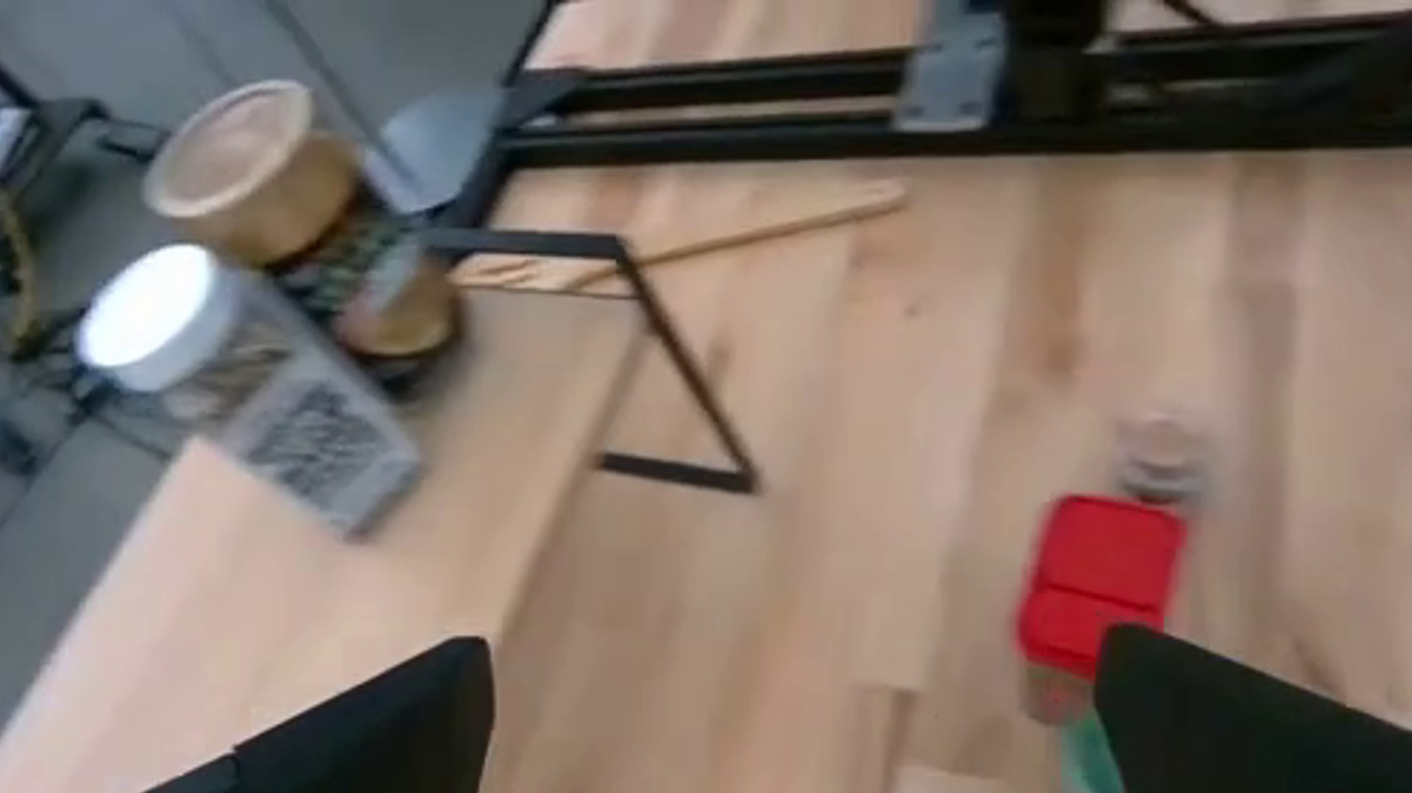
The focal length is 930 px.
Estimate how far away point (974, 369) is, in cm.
47.2
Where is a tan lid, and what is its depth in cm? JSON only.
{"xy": [235, 144], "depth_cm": 28.5}
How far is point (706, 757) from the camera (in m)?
0.419
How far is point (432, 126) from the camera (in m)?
2.114
